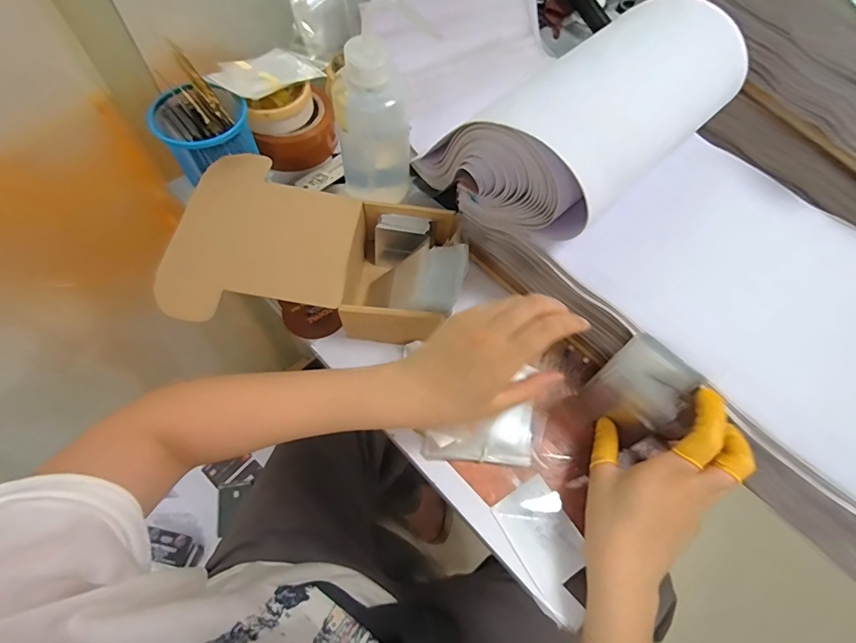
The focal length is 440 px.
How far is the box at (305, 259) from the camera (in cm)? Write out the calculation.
Opposite edges: (156, 271), (443, 318)
Real size ≈ 28.5 cm
Size in pixels = √((443 − 156)² + (318 − 271)²) = 291 px
Distance = focal length × real size ÷ size in pixels = 440 × 28.5 ÷ 291 = 43.1 cm
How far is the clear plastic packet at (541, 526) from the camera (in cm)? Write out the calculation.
Opposite edges: (517, 488), (569, 578)
Real size ≈ 8.7 cm
Size in pixels = √((569 − 517)² + (578 − 488)²) = 104 px
Distance = focal length × real size ÷ size in pixels = 440 × 8.7 ÷ 104 = 36.8 cm
